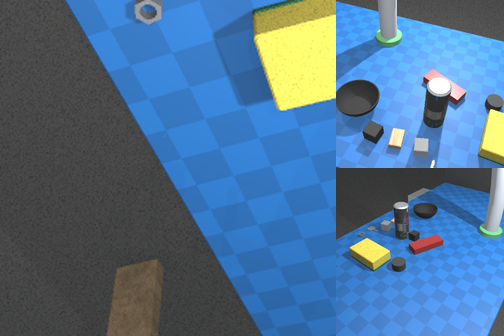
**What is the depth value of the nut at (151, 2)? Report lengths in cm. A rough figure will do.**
47cm

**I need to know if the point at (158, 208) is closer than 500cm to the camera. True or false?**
true

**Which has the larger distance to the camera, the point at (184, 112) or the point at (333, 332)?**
the point at (333, 332)

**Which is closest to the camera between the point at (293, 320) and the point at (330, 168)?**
the point at (330, 168)

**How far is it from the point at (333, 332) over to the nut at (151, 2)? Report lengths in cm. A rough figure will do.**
50cm

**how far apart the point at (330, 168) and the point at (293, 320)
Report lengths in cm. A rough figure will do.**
25cm

